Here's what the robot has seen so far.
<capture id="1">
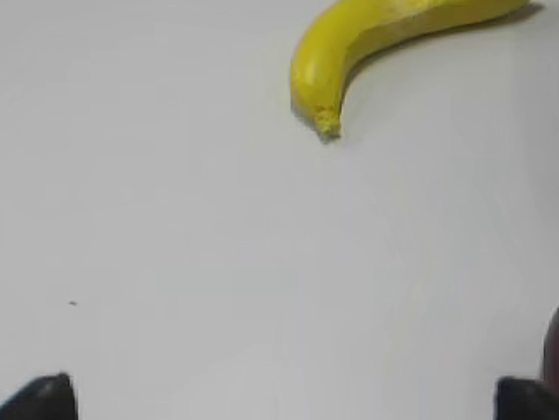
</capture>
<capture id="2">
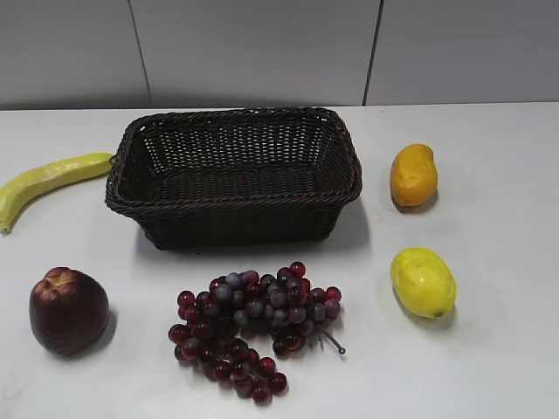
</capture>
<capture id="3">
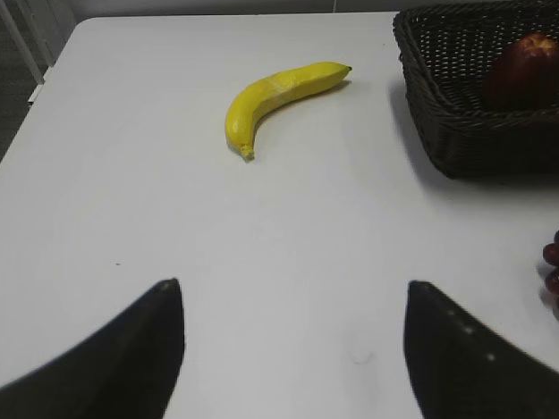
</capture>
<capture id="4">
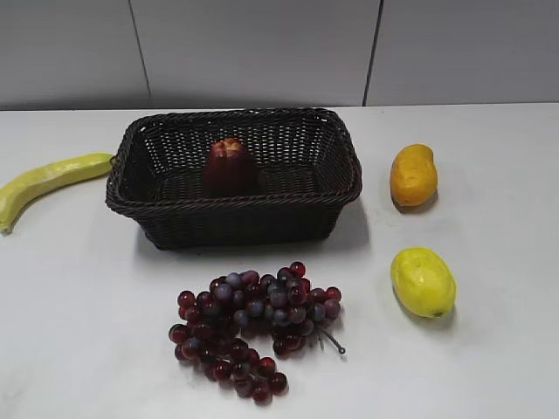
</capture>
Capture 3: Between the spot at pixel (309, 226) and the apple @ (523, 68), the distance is 27 cm.
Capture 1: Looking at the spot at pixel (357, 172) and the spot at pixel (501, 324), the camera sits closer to the spot at pixel (501, 324).
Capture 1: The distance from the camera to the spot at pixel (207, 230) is 43 cm.
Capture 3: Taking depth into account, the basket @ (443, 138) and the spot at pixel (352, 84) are 19 cm apart.
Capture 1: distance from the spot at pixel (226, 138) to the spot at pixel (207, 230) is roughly 7 cm
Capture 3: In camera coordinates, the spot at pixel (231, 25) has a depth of 64 cm.
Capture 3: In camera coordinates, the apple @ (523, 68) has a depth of 44 cm.
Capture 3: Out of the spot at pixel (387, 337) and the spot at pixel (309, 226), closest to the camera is the spot at pixel (387, 337).
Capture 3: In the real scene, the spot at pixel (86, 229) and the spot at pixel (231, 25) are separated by 38 cm, point to point.
